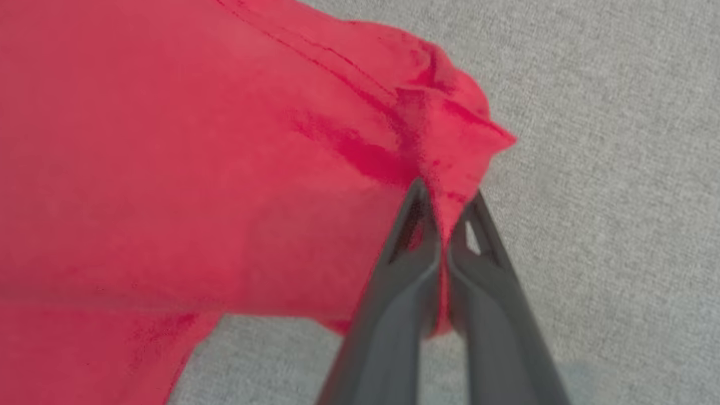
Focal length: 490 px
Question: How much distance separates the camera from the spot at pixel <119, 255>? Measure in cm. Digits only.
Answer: 18.3

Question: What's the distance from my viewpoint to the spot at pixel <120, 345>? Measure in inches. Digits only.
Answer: 7.5

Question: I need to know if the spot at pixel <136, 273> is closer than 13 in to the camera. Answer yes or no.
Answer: yes

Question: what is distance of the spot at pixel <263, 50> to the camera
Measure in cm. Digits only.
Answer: 18.9

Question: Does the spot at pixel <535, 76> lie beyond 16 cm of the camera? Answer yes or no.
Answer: yes

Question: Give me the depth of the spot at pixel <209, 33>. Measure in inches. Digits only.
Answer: 7.5

